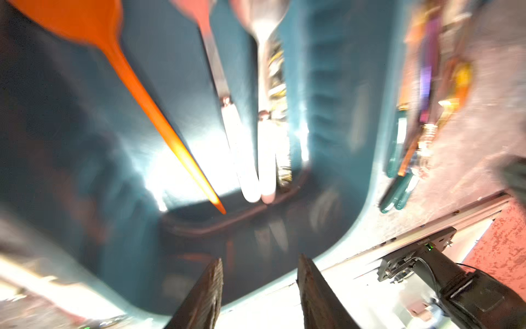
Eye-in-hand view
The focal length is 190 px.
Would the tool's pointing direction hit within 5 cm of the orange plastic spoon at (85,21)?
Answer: no
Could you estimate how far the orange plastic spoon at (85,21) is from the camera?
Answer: about 8.5 cm
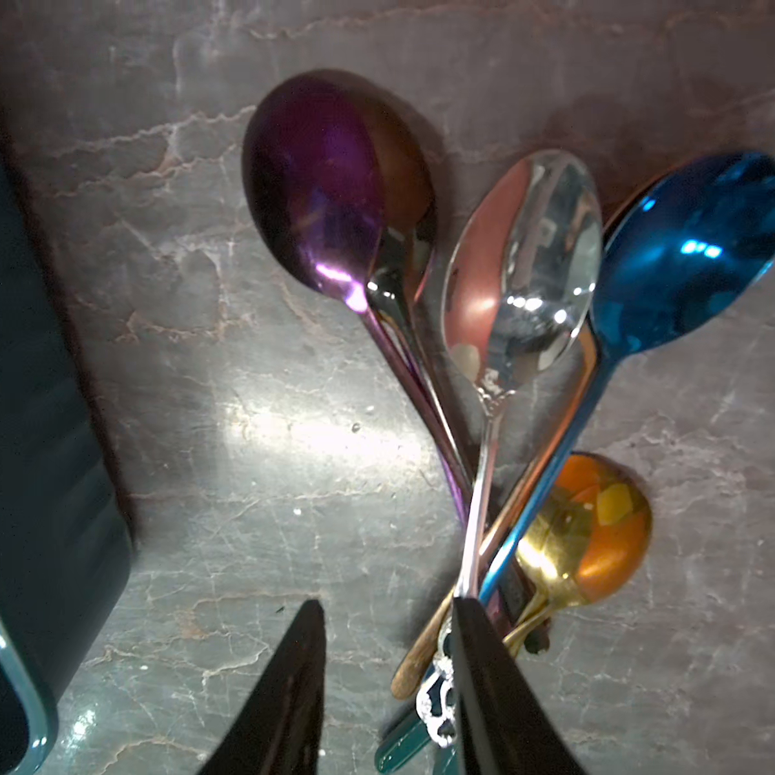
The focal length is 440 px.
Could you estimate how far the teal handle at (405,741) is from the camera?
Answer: about 20.5 cm
